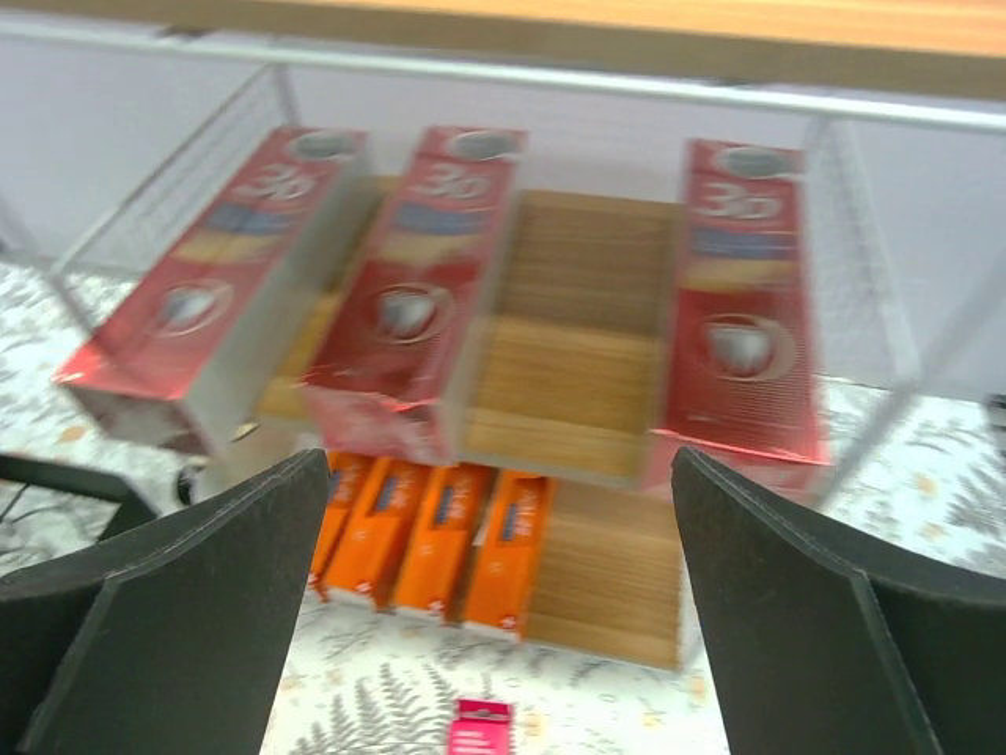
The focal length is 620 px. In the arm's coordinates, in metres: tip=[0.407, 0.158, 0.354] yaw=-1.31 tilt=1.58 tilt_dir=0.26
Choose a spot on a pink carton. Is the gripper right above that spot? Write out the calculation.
Pink carton: pixel (480, 727)
Spot straight below the gripper: (502, 545)
Gap right in the picture ≈ -0.021 m
Gap up in the picture ≈ 0.003 m
Picture right, in the arm's axes = (cos(yaw), sin(yaw)) = (cos(-1.31), sin(-1.31)) = (0.258, -0.966)
Picture up, in the arm's axes = (-sin(yaw), cos(yaw)) = (0.966, 0.258)
Move = gap right · picture right + gap up · picture up = -0.021 · (0.258, -0.966) + 0.003 · (0.966, 0.258) = (-0.003, 0.021) m
Goal = tip + move = (0.407, 0.158) + (-0.003, 0.021) = (0.404, 0.179) m
Distance to move = √((-0.003)² + 0.021²) = 0.021 m
Lined up (within 0.02 m)? 0.021 ≥ 0.02, so no
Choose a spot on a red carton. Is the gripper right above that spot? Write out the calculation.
Red carton: pixel (389, 381)
Spot straight below the gripper: (502, 545)
Gap right in the picture ≈ -0.041 m
Gap up in the picture ≈ 0.064 m
Picture right, in the arm's axes = (cos(yaw), sin(yaw)) = (cos(-1.31), sin(-1.31)) = (0.258, -0.966)
Picture up, in the arm's axes = (-sin(yaw), cos(yaw)) = (0.966, 0.258)
Move = gap right · picture right + gap up · picture up = -0.041 · (0.258, -0.966) + 0.064 · (0.966, 0.258) = (0.051, 0.056) m
Goal = tip + move = (0.407, 0.158) + (0.051, 0.056) = (0.458, 0.214) m
Distance to move = √(0.051² + 0.056²) = 0.076 m
Lined up (within 0.02 m)? 0.076 ≥ 0.02, so no
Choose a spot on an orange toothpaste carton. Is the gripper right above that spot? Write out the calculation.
Orange toothpaste carton: pixel (362, 573)
Spot straight below the gripper: (502, 545)
Gap right in the picture ≈ -0.104 m
Gap up in the picture ≈ 0.096 m (measured parallel to the ground, though from here the point appears below the landing spot)
Picture right, in the arm's axes = (cos(yaw), sin(yaw)) = (cos(-1.31), sin(-1.31)) = (0.258, -0.966)
Picture up, in the arm's axes = (-sin(yaw), cos(yaw)) = (0.966, 0.258)
Move = gap right · picture right + gap up · picture up = -0.104 · (0.258, -0.966) + 0.096 · (0.966, 0.258) = (0.066, 0.125) m
Goal = tip + move = (0.407, 0.158) + (0.066, 0.125) = (0.473, 0.283) m
Distance to move = √(0.066² + 0.125²) = 0.141 m
Lined up (within 0.02 m)? 0.141 ≥ 0.02, so no
